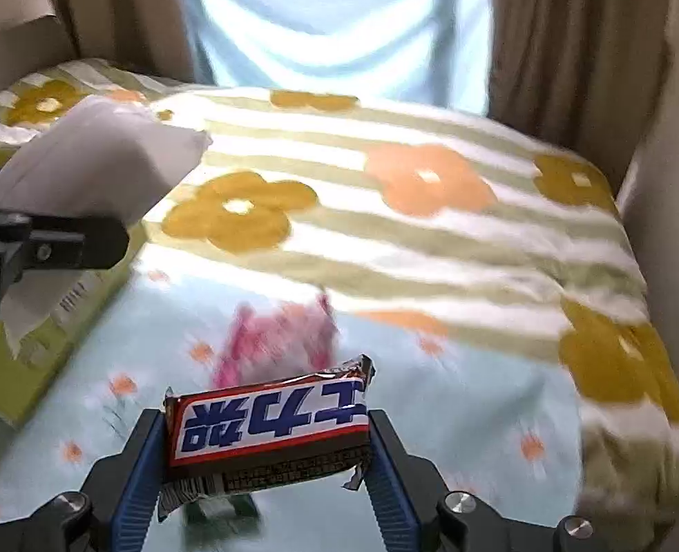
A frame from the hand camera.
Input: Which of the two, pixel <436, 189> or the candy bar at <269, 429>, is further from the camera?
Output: pixel <436, 189>
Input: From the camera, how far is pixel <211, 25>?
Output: 1377 millimetres
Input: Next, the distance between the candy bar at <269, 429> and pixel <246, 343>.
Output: 226 millimetres
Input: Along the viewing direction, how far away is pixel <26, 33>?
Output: 1108 millimetres
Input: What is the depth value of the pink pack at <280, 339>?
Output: 311 millimetres
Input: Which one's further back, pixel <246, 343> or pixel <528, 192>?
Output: pixel <528, 192>
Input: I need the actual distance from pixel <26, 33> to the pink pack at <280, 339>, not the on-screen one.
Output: 1704 millimetres
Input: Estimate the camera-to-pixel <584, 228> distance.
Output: 794 millimetres
